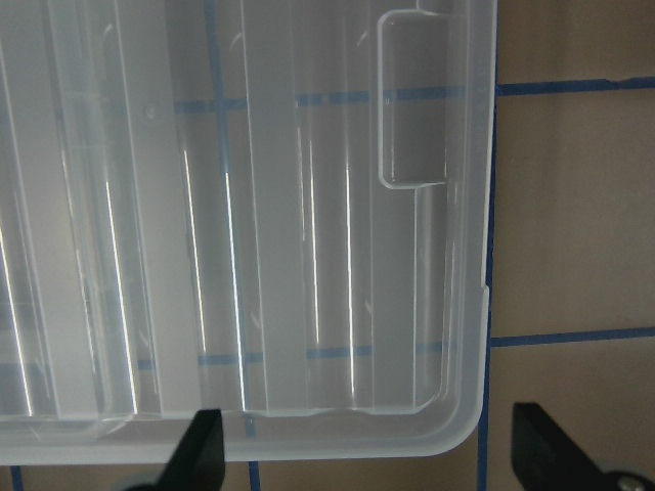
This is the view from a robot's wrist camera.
[request] Nearer to camera: the spot at <612, 72>, or the spot at <507, 451>?
(1) the spot at <507, 451> (2) the spot at <612, 72>
[reply] 2
[request] Nearer to camera: the spot at <411, 92>, or the spot at <632, 338>?
(1) the spot at <411, 92> (2) the spot at <632, 338>
[reply] 1
[request] Estimate how far the spot at <507, 451> lies from the spot at <612, 72> in the physical scene.
(1) 39 centimeters (2) 65 centimeters
[reply] 1
[request] What depth would a depth sensor at the camera report for the spot at <509, 408>?
(1) 96 centimeters (2) 49 centimeters (3) 13 centimeters (4) 25 centimeters
[reply] 2
[request] Depth reading at the spot at <572, 161>?
(1) 44 centimeters (2) 114 centimeters (3) 27 centimeters (4) 70 centimeters
[reply] 1
[request] Work out how far the spot at <627, 204> is from the camera's viewpoint.
(1) 45 centimeters (2) 13 centimeters (3) 20 centimeters (4) 30 centimeters
[reply] 1
